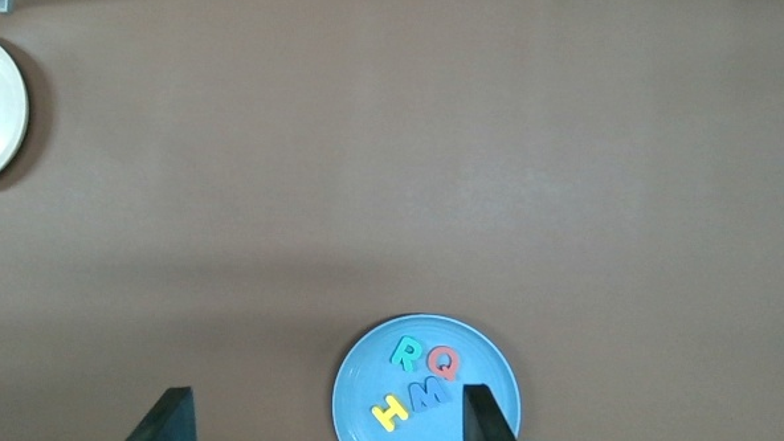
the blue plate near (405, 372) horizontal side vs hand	right
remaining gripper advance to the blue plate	14.9 inches
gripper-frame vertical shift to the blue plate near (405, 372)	6.4 inches down
